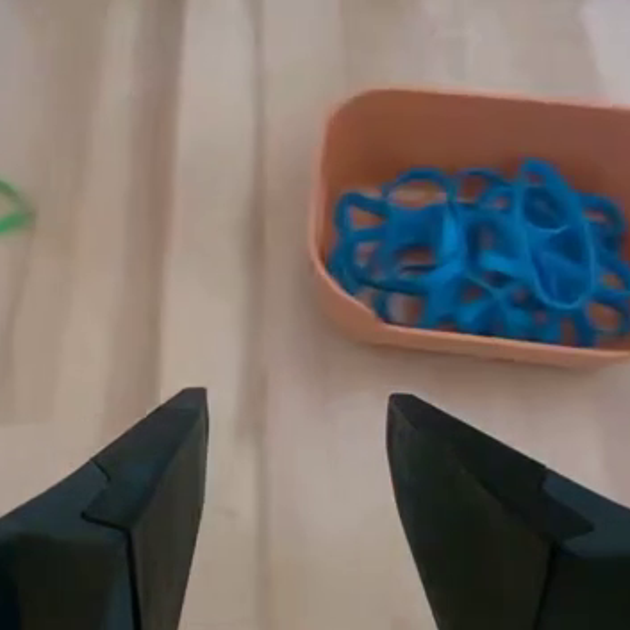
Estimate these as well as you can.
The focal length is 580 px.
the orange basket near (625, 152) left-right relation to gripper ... right
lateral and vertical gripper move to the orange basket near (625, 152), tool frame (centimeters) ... right by 15.3; up by 3.3
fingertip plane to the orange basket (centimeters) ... 16.2
